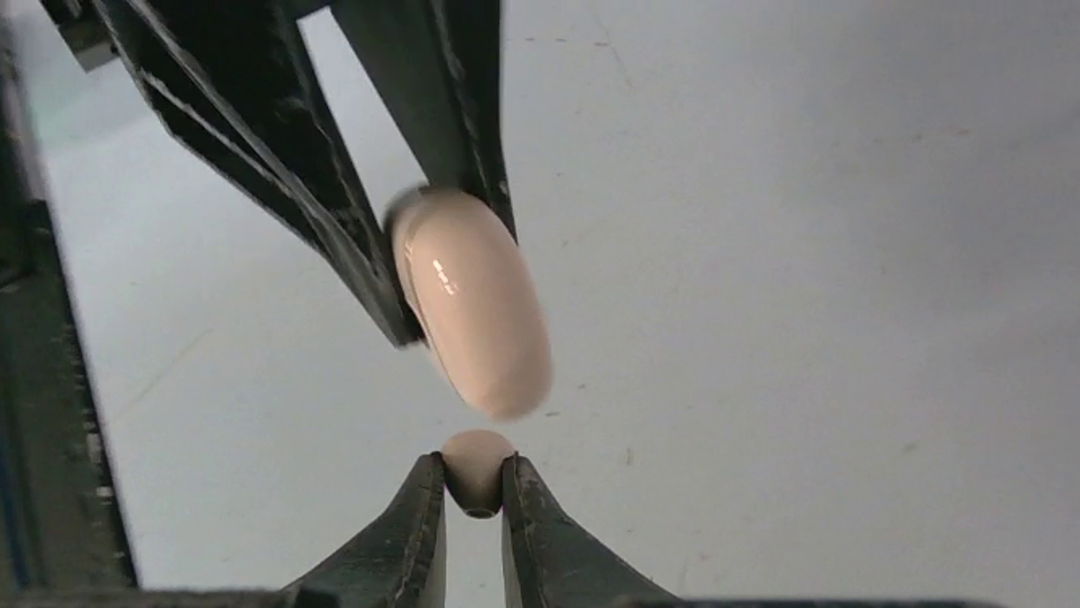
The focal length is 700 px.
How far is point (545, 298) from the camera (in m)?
0.313
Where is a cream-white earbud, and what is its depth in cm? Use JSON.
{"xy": [461, 266], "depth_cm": 13.7}
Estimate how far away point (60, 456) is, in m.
0.360
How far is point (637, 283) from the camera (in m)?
0.304
